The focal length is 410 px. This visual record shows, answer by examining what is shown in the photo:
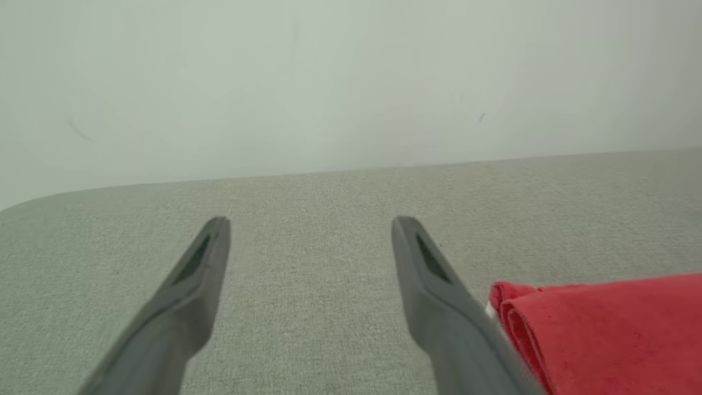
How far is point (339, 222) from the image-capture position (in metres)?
0.33

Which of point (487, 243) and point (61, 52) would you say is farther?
point (61, 52)

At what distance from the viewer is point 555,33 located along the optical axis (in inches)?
22.15

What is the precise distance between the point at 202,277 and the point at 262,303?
6.86 inches

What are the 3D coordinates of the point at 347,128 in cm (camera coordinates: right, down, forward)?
(-0.7, -9.7, 57.7)

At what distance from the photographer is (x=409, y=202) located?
35.6cm

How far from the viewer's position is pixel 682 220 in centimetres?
33.9

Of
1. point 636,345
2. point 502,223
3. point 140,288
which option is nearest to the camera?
point 636,345

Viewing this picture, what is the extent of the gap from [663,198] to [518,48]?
28.0 centimetres

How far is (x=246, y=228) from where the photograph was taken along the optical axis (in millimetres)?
321

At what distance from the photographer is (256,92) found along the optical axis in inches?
20.95

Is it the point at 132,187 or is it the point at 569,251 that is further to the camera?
the point at 132,187

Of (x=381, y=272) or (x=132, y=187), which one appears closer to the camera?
(x=381, y=272)

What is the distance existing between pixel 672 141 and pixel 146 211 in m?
0.76

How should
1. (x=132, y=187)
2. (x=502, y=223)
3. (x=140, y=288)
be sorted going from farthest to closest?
(x=132, y=187), (x=502, y=223), (x=140, y=288)

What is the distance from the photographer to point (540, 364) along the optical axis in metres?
0.19

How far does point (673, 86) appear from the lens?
627 millimetres

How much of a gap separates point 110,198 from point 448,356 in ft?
1.33

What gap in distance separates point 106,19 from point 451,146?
0.49m

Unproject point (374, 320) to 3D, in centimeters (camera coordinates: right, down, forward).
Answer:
(1.2, 7.1, 23.8)

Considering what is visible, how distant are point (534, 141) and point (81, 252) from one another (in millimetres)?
599

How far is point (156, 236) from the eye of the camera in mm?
317

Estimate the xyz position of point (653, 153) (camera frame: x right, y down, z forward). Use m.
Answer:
(0.338, -0.050, 0.490)
